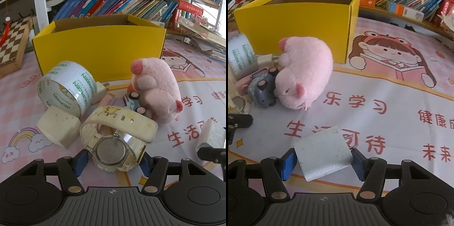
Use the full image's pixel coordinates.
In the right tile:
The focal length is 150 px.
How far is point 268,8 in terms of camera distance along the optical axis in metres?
0.192

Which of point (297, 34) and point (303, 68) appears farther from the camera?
point (297, 34)

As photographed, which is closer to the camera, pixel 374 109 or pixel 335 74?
pixel 374 109

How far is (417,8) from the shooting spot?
0.441 m

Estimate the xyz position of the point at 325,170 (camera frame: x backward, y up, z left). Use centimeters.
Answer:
(-11.9, -4.8, 1.2)

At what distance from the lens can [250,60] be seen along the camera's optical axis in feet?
0.673

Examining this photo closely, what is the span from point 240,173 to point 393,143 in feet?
0.597

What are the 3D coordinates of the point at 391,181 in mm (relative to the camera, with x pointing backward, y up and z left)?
(-160, -81, -63)

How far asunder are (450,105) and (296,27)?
33.3cm

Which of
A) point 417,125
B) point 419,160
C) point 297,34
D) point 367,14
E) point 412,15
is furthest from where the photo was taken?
point 367,14

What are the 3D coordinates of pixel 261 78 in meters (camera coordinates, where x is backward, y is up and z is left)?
(-0.188, 0.050, 0.112)

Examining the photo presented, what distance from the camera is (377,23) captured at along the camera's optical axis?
443 mm

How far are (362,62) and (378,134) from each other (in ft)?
0.513

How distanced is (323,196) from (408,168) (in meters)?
0.054

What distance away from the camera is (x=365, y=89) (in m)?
0.245

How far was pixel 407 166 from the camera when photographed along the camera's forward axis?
0.271 ft

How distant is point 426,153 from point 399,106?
0.086 m

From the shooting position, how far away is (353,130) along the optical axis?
0.655 feet

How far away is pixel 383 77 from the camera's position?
0.883 feet

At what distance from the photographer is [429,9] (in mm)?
426

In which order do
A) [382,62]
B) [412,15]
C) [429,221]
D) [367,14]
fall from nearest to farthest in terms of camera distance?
[429,221], [382,62], [412,15], [367,14]

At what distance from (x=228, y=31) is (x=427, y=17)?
0.800 metres

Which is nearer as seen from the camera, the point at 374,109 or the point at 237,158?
the point at 237,158
